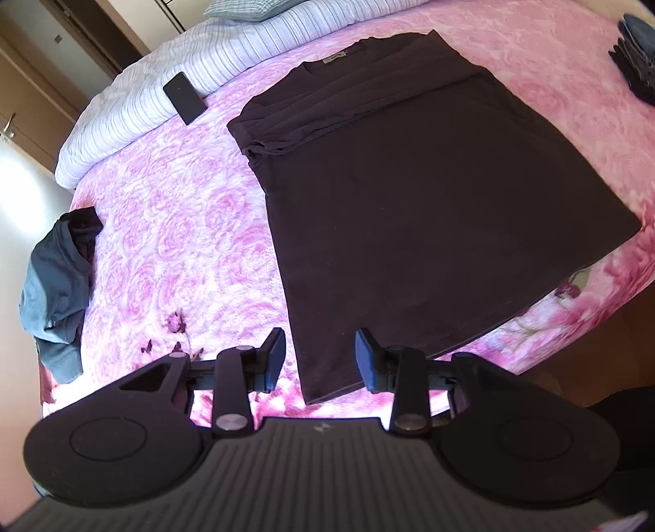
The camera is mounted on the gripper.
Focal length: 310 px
Is pixel (164, 215) at a shallower depth than pixel (523, 401)? True or false?
false
Looking at this photo, what's the depth of pixel (127, 343)? Report lengths in cm.
about 46.3 centimetres
Find the depth of pixel (64, 283). Report lengths in cm.
about 51.0 centimetres
Tell me the distance from the viewpoint to pixel (441, 262). Report lengths in cm.
about 34.5 centimetres
Estimate the distance between the camera and pixel (479, 178). Report lengths in cm.
about 36.9 centimetres
How far away does pixel (257, 337) sit from the point where this was shot? Report lengths in cm.
about 39.0 centimetres
